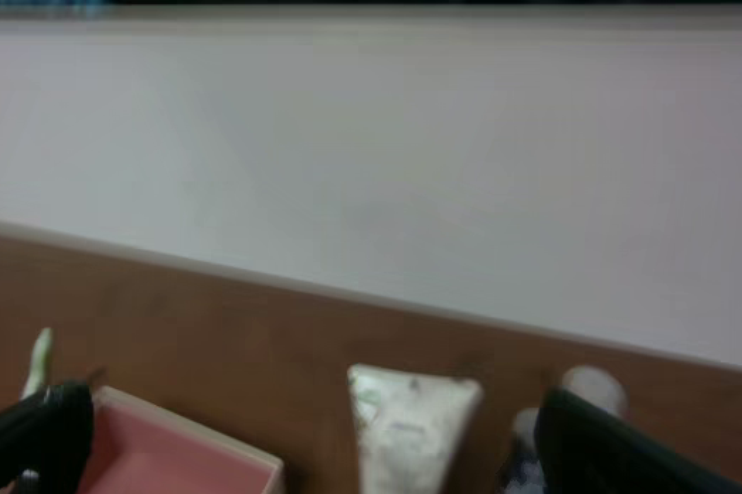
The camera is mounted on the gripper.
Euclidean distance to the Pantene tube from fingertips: 0.207 metres.
